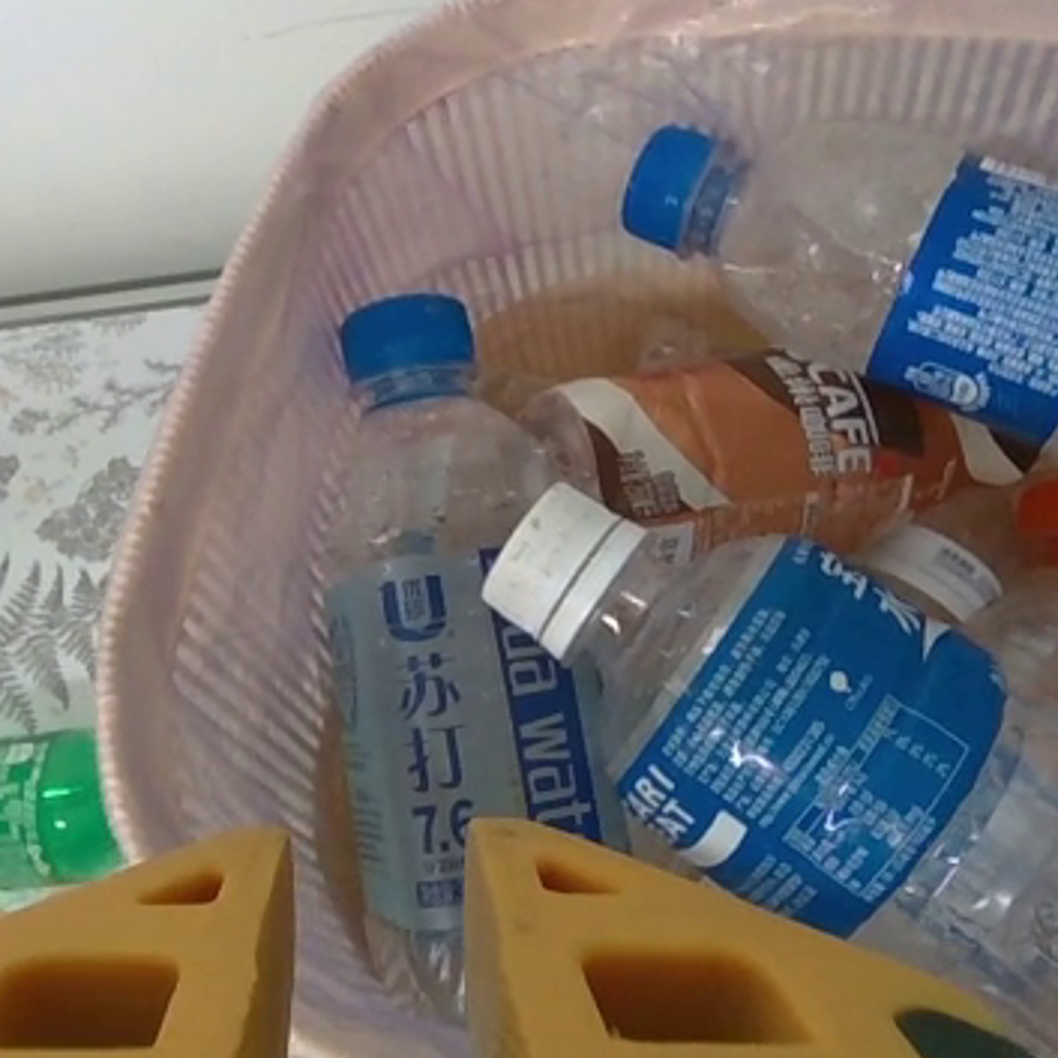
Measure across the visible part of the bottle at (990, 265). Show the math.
Physical size ≈ 5.4 cm
Endpoints: (952, 406), (1017, 169)
Size in the image = √((1017 - 952)² + (406 - 169)²) = 246 px
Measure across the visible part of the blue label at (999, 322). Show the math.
Physical size ≈ 5.3 cm
Endpoints: (962, 413), (1057, 183)
Size in the image = √((1057 - 962)² + (413 - 183)²) = 249 px
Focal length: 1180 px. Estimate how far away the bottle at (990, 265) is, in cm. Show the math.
Distance = focal length × physical size / size in the image = 1180 × 5.4 / 246 = 25.9 cm
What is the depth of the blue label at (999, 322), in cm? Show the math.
Distance = focal length × physical size / size in the image = 1180 × 5.3 / 249 = 25.1 cm
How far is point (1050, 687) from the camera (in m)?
0.253
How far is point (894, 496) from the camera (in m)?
0.289
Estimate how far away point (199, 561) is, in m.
0.236
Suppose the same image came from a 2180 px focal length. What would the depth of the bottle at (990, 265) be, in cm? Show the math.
Distance = focal length × physical size / size in the image = 2180 × 5.4 / 246 = 47.9 cm
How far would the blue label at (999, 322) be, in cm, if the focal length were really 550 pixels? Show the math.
Distance = focal length × physical size / size in the image = 550 × 5.3 / 249 = 11.7 cm
